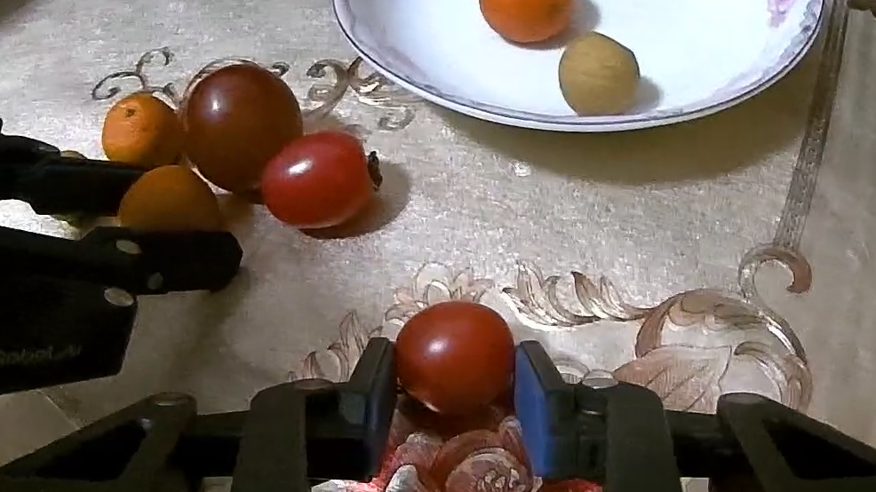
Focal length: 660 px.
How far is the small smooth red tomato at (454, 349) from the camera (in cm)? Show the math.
True size ≈ 2.6 cm
Opposite edges: (454, 301), (454, 416)
Size in the image = 416 − 301 = 115 px
Depth = focal length × true size / size in the image = 660 × 2.6 / 115 = 14.9 cm
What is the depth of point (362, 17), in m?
0.227
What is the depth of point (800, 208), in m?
0.190
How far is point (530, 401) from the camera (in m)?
0.118
